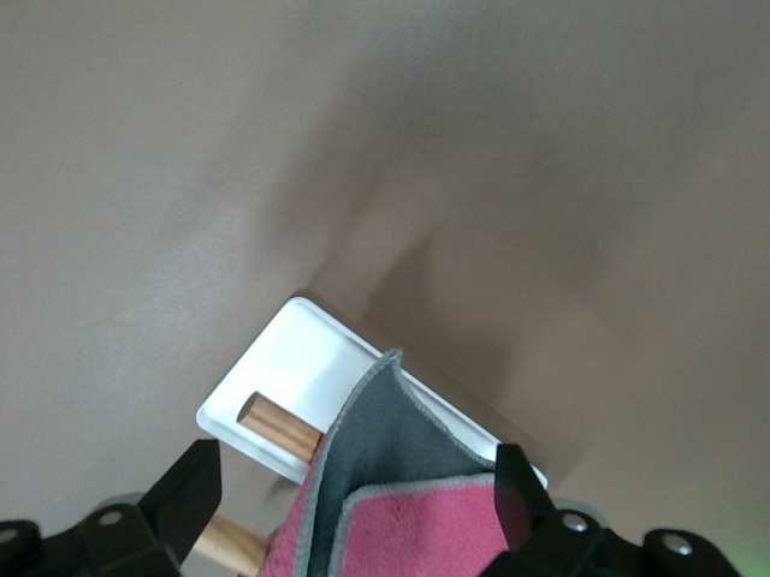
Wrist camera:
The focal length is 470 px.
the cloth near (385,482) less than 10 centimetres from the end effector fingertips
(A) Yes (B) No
A
